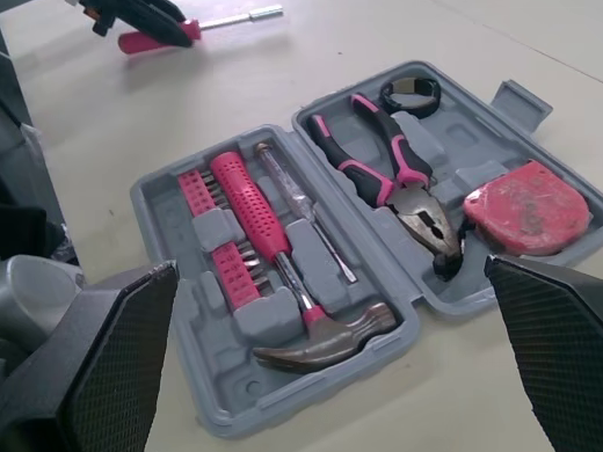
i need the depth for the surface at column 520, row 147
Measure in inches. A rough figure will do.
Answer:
Close to 12 in.
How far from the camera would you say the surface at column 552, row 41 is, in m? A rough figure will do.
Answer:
Maybe 0.39 m.
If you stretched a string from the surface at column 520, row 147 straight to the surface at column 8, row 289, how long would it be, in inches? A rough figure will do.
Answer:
Around 16 in, point to point.
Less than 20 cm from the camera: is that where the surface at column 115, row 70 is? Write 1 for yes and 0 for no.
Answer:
0
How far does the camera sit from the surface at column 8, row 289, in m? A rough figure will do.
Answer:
0.37 m.
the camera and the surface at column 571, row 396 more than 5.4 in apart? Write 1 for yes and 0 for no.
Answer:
0
